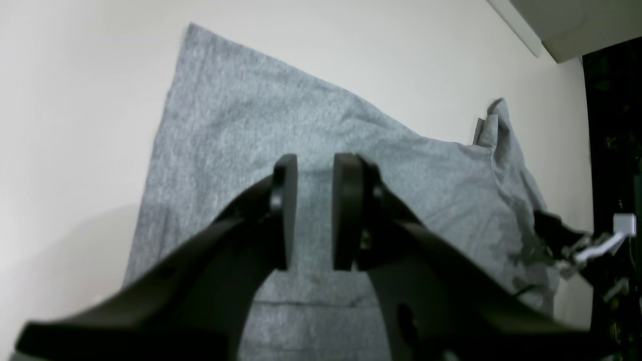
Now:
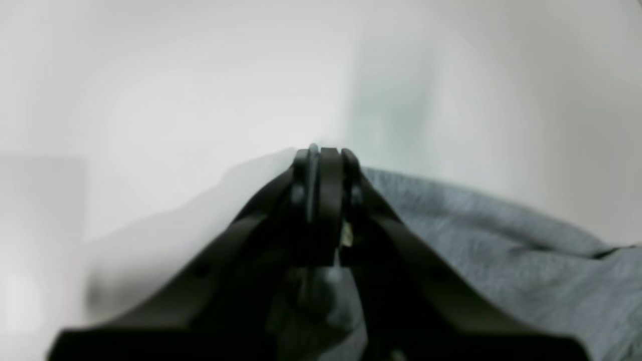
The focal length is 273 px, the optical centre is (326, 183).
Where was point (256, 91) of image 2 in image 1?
[227, 13]
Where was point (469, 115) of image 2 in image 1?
[350, 49]
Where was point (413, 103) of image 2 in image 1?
[315, 36]
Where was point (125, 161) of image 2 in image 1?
[162, 33]
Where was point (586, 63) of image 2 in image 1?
[431, 35]
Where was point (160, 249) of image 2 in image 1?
[178, 79]
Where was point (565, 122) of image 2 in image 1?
[416, 66]
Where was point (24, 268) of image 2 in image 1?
[113, 72]
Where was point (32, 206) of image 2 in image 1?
[118, 45]
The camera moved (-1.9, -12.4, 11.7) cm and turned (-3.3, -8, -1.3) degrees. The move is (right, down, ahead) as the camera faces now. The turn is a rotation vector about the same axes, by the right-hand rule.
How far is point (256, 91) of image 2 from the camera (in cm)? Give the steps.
Match in image 1: (227, 13)
Lens distortion: small
Without the rotation = (227, 13) rotated by (3.3, 8, 1.3) degrees = (269, -4)
Shift in y = -4 - 91 = -95 px
Pixels from centre = -4 - 183 = -187 px
Depth = (focal length * move down - pixels from centre * move ahead) / shift = (273 * (-12.4) - (-187) * 11.7) / (-95) = (-3385.2 - (-2187.9)) / (-95) = -1197.3 / (-95) = 12.6 cm
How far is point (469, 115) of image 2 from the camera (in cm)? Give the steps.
Match in image 1: (350, 49)
Lens distortion: small
Without the rotation = (350, 49) rotated by (3.3, 8, 1.3) degrees = (394, 26)
Shift in y = 26 - 115 = -89 px
Pixels from centre = 26 - 183 = -157 px
Depth = (focal length * move down - pixels from centre * move ahead) / shift = (273 * (-12.4) - (-157) * 11.7) / (-89) = (-3385.2 - (-1836.9)) / (-89) = -1548.3 / (-89) = 17.4 cm
